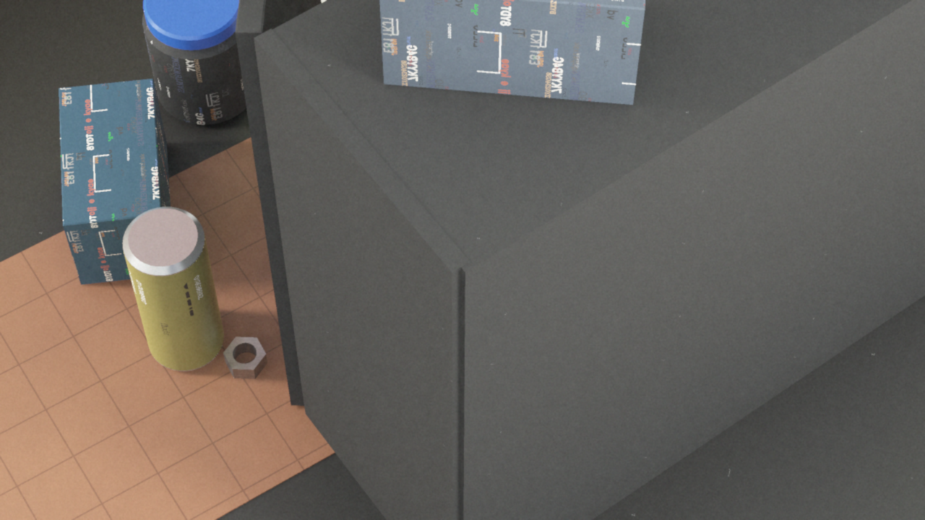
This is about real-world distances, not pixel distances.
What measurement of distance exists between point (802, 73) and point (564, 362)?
0.686 ft

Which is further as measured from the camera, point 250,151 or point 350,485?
point 250,151

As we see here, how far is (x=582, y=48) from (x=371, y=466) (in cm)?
41.3

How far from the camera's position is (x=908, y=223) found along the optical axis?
1281 millimetres

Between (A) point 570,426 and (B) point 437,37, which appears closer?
(B) point 437,37

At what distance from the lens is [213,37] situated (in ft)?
4.63

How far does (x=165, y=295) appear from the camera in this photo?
1290mm

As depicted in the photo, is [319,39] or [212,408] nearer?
[319,39]

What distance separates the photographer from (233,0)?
1.42 meters

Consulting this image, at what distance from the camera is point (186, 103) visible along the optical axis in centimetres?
146.8

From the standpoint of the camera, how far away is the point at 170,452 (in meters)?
1.35

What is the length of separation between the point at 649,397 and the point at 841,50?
0.943ft

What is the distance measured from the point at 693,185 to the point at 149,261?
1.321 ft

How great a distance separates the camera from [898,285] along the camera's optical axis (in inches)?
53.60

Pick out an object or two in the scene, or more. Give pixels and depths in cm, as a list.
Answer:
- can [174, 287]: 128.3 cm

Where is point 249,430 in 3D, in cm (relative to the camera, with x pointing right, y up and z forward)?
(-14.6, -11.7, 135.5)

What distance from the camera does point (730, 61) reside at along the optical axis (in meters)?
1.01

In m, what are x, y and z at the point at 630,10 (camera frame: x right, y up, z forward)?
(0.079, 0.117, 0.931)
